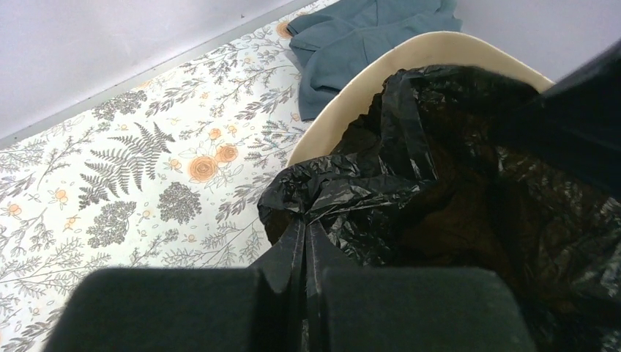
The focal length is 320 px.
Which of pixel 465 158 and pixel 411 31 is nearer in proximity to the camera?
pixel 465 158

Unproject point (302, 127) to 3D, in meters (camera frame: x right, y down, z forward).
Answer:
(-0.016, -0.081, 0.492)

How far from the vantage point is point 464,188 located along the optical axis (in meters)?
0.226

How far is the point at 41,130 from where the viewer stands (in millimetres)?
459

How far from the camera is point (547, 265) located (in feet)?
0.667

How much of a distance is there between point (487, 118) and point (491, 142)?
0.054 feet

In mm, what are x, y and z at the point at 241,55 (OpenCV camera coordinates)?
(-119, -209, 529)

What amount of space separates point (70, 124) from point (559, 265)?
1.964 feet

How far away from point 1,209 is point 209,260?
0.943 ft

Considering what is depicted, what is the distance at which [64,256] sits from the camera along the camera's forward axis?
1.320ft

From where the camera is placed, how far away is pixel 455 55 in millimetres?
234

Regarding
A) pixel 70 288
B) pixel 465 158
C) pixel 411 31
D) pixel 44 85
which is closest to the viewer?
pixel 465 158

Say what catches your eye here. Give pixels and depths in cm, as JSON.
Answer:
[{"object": "grey-blue cloth", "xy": [358, 37], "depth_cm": 49.3}, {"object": "round cream-beige plastic trash bin", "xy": [344, 111], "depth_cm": 21.3}]

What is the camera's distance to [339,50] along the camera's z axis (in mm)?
485

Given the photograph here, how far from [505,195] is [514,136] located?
0.053m

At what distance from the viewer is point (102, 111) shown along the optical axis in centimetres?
47.6

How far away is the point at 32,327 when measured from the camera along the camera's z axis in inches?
14.71

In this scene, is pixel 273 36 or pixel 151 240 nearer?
pixel 151 240
